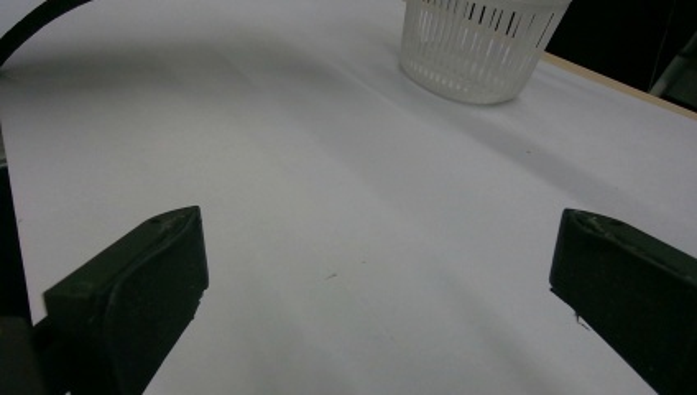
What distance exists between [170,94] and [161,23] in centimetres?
17.3

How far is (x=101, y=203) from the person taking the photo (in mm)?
202

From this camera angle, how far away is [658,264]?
6.3 cm

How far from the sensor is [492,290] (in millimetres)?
182

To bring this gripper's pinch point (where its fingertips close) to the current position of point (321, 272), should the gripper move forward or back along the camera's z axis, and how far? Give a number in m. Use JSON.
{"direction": "forward", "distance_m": 0.069}

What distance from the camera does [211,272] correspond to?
175 mm

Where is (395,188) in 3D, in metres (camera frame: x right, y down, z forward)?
(0.031, -0.006, 0.233)

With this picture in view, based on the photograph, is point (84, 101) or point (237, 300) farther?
point (84, 101)

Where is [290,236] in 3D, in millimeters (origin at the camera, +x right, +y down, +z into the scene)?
(-32, 21, 197)

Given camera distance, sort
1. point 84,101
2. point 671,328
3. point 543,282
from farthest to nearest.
point 84,101 > point 543,282 > point 671,328

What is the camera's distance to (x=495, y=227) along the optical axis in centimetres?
21.5

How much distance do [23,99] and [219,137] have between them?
0.16m

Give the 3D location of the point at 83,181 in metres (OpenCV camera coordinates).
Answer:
(-0.160, -0.009, 0.214)

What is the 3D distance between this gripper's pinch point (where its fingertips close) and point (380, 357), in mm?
74

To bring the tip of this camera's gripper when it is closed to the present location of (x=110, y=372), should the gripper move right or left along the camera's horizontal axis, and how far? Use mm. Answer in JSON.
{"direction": "left", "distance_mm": 46}

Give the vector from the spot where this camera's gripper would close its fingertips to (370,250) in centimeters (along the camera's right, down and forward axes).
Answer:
(0.4, 2.3, 8.1)

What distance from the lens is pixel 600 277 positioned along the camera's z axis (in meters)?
0.07

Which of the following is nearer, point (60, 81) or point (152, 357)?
point (152, 357)

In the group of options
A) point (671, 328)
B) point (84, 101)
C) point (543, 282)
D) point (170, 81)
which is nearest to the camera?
point (671, 328)

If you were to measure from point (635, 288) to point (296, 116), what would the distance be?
0.25 meters

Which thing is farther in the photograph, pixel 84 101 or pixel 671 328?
pixel 84 101

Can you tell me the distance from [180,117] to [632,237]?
11.10 inches

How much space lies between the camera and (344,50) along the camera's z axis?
0.40 meters

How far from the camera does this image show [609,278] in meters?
0.07

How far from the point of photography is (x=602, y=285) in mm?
74

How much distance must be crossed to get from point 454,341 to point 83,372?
0.14 meters

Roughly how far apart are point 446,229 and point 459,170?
62 millimetres
